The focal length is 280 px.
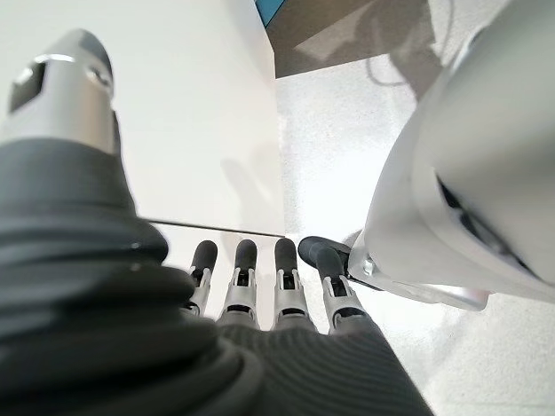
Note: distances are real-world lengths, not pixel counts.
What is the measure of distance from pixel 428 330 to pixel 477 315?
83mm

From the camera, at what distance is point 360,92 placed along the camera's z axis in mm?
643

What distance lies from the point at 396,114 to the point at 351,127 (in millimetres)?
94

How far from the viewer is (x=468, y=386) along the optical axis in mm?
520

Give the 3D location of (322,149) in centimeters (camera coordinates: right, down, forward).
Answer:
(10.2, -13.4, 63.6)

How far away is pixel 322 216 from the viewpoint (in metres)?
0.611

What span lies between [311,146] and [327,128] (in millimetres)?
56

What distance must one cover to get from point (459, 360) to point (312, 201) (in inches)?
14.57

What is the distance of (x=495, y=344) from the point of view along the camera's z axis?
0.519 metres

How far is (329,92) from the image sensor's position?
2.150 ft

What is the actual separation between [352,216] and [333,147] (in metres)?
0.161

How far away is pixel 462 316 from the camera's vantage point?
0.534m

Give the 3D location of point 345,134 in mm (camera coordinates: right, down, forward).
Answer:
(153, -167, 633)

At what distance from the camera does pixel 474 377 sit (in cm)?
52.0

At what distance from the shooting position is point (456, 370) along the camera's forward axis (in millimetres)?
527

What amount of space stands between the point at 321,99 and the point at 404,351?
1.771ft

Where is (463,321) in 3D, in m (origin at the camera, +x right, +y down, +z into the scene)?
(0.319, 0.195, 0.533)

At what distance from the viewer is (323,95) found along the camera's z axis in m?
0.657
